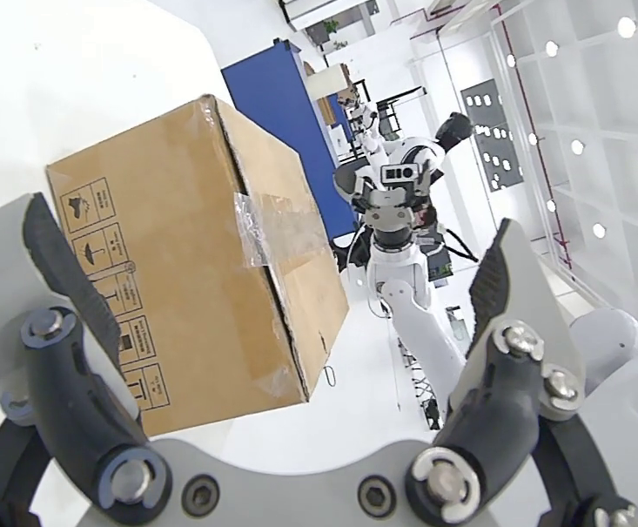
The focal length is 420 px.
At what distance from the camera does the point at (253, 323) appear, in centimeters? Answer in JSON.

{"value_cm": 31.1}

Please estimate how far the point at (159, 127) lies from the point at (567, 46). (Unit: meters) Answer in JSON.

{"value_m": 7.047}

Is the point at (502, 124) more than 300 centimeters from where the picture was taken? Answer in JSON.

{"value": true}

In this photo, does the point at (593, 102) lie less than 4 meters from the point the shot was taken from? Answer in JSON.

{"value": false}

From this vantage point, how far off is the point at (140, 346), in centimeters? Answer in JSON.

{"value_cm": 32.5}

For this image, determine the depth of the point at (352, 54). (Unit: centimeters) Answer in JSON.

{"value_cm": 698.0}

